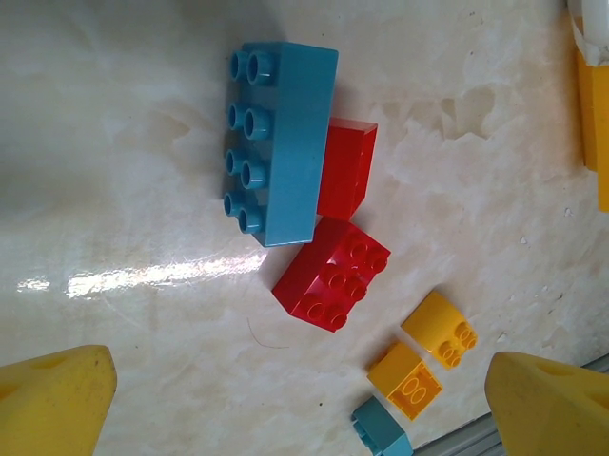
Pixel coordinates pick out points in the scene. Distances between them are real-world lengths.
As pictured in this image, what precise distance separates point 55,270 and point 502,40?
221 millimetres

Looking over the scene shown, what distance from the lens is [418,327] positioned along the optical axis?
0.236 meters

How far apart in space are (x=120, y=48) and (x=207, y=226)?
0.219ft

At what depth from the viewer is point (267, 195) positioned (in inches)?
4.70

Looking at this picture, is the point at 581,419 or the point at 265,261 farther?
the point at 265,261

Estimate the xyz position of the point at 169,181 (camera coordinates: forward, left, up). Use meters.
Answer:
(0.134, 0.046, 0.018)

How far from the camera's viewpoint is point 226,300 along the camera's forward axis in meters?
0.166

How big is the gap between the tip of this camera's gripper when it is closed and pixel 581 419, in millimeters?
57

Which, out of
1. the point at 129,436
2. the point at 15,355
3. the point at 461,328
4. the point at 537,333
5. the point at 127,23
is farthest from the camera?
the point at 537,333

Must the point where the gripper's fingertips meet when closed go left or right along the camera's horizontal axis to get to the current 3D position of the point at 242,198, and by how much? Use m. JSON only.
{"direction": "left", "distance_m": 0.021}

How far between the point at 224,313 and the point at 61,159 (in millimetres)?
89

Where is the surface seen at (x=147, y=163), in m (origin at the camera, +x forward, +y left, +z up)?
(0.128, 0.051, 0.023)

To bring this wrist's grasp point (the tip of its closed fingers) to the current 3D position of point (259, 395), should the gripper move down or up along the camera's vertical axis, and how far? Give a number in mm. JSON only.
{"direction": "down", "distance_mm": 54}

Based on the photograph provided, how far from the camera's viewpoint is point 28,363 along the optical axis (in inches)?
3.13

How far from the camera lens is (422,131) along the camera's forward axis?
18.2 cm

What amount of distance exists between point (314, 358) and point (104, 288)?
0.120 m

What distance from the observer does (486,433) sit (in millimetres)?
374

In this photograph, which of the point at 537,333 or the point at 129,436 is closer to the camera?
the point at 129,436

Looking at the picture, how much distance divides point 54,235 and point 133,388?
0.078m

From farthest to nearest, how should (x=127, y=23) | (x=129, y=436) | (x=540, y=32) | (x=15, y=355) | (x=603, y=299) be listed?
(x=603, y=299) > (x=540, y=32) > (x=129, y=436) > (x=15, y=355) > (x=127, y=23)

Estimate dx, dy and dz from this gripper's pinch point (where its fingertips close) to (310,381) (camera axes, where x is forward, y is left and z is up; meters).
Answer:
(0.123, -0.006, -0.053)

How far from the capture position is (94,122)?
0.378ft

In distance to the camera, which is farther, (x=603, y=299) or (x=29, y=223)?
(x=603, y=299)

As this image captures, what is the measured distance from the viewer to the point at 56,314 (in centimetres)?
13.3

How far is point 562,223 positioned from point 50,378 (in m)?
0.338

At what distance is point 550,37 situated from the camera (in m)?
0.199

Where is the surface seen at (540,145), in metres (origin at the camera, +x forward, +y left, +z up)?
(0.234, -0.152, 0.054)
